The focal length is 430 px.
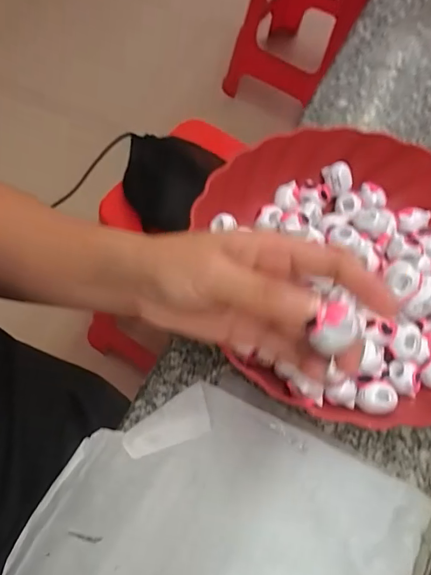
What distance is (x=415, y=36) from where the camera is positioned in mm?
577

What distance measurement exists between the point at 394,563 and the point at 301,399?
4.72 inches

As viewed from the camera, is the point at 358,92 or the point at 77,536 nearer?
the point at 77,536

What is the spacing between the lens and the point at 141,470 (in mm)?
268

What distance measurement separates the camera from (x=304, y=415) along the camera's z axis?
1.018 ft

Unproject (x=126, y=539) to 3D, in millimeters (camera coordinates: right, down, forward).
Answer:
(-58, 165, 245)

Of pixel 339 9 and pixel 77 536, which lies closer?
pixel 77 536

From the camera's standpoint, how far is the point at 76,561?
0.236 metres

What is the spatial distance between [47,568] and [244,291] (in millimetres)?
213

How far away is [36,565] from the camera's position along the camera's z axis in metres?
0.234

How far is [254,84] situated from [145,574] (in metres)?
1.762

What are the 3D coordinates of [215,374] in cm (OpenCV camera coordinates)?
(-0.3, 7.1, 31.8)

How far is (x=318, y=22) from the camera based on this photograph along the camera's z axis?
1935 mm

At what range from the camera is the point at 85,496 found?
25.7cm

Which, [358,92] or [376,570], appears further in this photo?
[358,92]

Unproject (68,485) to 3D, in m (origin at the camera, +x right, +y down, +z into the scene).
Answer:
(-0.102, 0.138, 0.262)

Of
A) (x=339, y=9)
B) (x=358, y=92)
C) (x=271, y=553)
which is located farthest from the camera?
(x=339, y=9)

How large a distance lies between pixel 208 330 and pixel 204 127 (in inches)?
26.84

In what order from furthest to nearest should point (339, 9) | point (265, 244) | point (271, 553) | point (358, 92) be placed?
point (339, 9), point (358, 92), point (271, 553), point (265, 244)

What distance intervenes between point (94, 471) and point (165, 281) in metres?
0.149

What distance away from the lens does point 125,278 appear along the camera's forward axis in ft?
0.785

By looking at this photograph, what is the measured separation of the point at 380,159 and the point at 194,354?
9.04 inches

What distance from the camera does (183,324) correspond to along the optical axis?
0.804 ft
